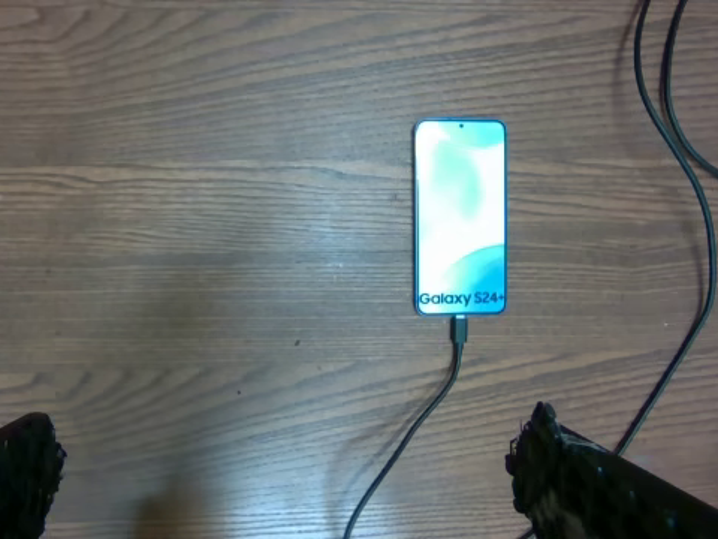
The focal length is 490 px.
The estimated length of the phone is 157 mm.
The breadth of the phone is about 75 mm.
